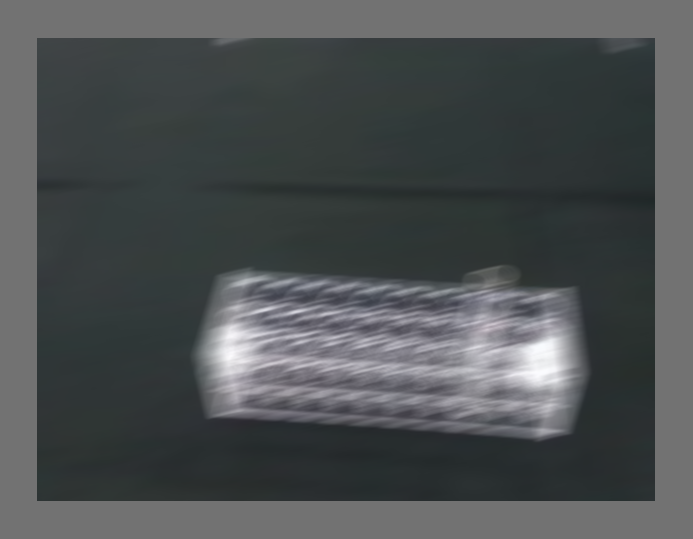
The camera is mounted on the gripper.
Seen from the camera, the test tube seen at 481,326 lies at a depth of 20.3 inches.
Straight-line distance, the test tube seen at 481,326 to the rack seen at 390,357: 3.0 inches.
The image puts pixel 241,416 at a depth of 22.6 inches.
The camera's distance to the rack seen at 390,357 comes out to 21.8 inches.
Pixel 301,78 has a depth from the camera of 36.1 inches.
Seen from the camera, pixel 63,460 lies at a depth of 21.7 inches.
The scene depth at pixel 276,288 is 22.8 inches.
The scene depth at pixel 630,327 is 25.0 inches.
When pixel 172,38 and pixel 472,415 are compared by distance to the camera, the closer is pixel 472,415.
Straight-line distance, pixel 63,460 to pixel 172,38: 24.0 inches.
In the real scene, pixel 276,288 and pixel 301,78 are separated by 16.4 inches, point to point.
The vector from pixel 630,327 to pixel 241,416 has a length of 12.9 inches.
